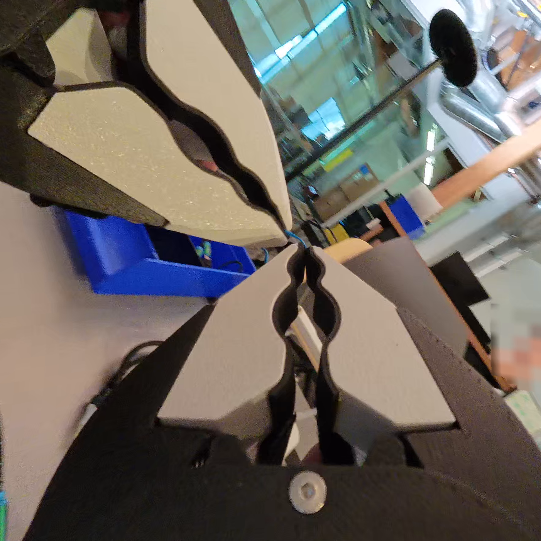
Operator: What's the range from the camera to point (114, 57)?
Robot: Around 10.8 cm.
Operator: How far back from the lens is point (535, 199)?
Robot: 341.9 cm from the camera.
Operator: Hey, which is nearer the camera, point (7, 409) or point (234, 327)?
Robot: Point (234, 327), by the look of it.
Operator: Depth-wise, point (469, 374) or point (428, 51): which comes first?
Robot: Point (469, 374) is closer to the camera.
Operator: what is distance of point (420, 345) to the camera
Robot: 7.7 cm or so.
